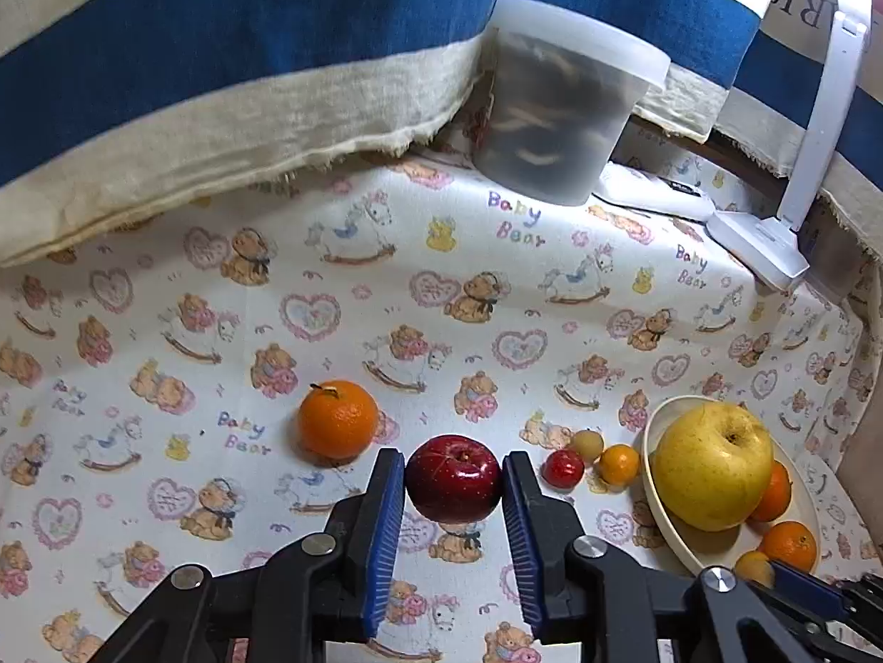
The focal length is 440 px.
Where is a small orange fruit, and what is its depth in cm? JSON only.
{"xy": [337, 419], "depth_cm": 22.6}
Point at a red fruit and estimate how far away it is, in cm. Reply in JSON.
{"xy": [452, 473], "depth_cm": 11.3}
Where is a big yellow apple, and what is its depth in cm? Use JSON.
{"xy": [709, 466], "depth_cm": 21.9}
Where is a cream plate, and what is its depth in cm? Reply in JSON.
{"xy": [718, 544], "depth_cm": 24.4}
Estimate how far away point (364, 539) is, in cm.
8.0
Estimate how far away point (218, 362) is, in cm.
24.6
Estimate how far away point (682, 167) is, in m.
0.325
